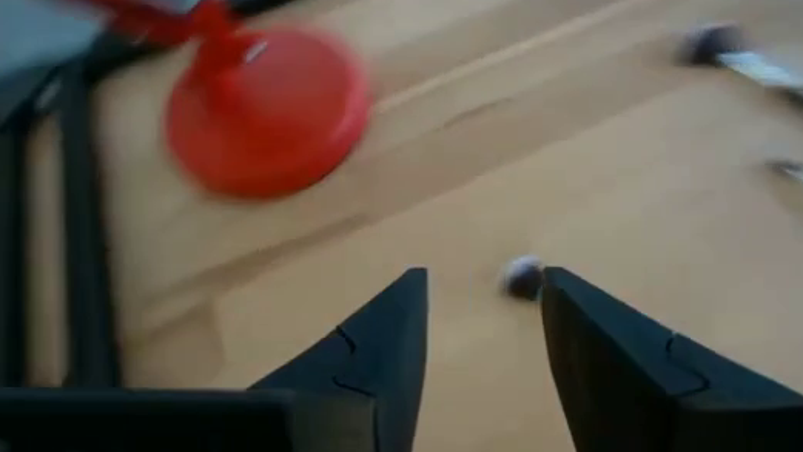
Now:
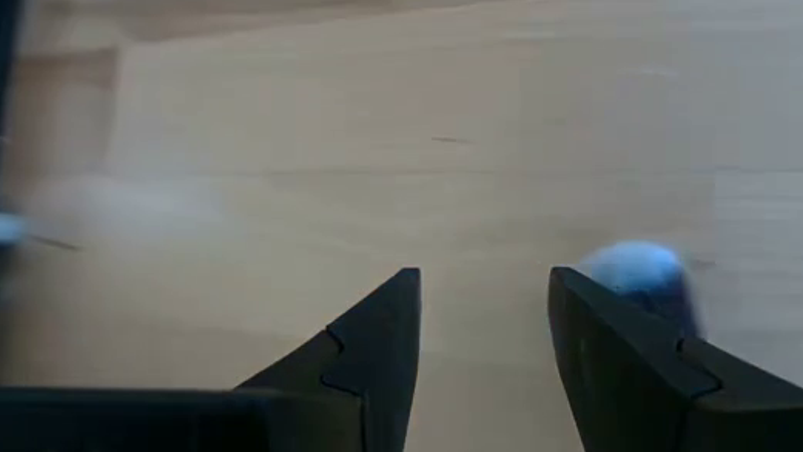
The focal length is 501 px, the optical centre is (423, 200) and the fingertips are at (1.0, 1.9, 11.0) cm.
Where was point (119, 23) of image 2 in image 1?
[203, 289]
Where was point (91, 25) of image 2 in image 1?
[179, 297]
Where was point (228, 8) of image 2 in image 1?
[278, 254]
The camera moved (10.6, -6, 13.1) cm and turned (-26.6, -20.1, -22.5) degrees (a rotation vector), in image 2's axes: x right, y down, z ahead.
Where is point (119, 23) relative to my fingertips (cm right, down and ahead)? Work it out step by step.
In image 1: (203, 289)
Lens distortion: small
Corrected for the turn = (203, 289) rotated by (26.6, 20.1, 22.5) degrees = (413, 1)
Parallax in x = 413 - 119 = 294 px
Pixels from centre = 413 - 423 = -10 px
Depth = (focal length * move right - pixels from centre * move ahead) / parallax = (501 * 10.6 - (-10) * 13.1) / 294 = (5310.6 - (-131)) / 294 = 5441.6 / 294 = 18.5 cm
Right of the camera: about -11.4 cm
Down from the camera: about -6.6 cm
Offset = (right, down, depth) - fingertips = (-11.4, -6.6, 18.5) - (1.0, 1.9, 11.0) = (-12.4, -8.5, 7.5) cm
Between the fingers? no
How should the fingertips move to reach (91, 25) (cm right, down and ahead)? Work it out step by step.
In image 1: (179, 297)
Lens distortion: small
Corrected for the turn = (179, 297) rotated by (26.6, 20.1, 22.5) degrees = (391, 1)
Parallax in x = 391 - 91 = 300 px
Pixels from centre = 391 - 423 = -32 px
Depth = (focal length * move right - pixels from centre * move ahead) / parallax = (501 * 10.6 - (-32) * 13.1) / 300 = (5310.6 - (-419.2)) / 300 = 5729.8 / 300 = 19.1 cm
Right of the camera: about -12.8 cm
Down from the camera: about -6.8 cm
Offset = (right, down, depth) - fingertips = (-12.8, -6.8, 19.1) - (1.0, 1.9, 11.0) = (-13.8, -8.7, 8.1) cm
Between the fingers? no
